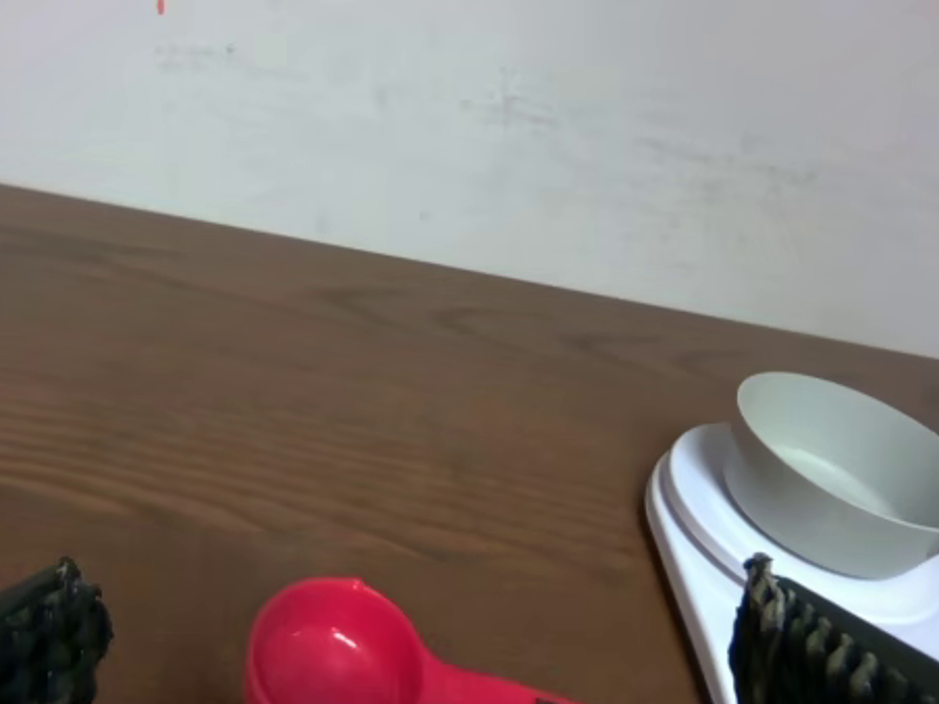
the red scoop in-plane TCP correction: 0.030 m to the left, then 0.139 m down
the bowl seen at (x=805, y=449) fingertip range: 0.358 m
the white scale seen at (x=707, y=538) approach depth from the gripper tips: 0.182 m
the white scale left or right of hand: right
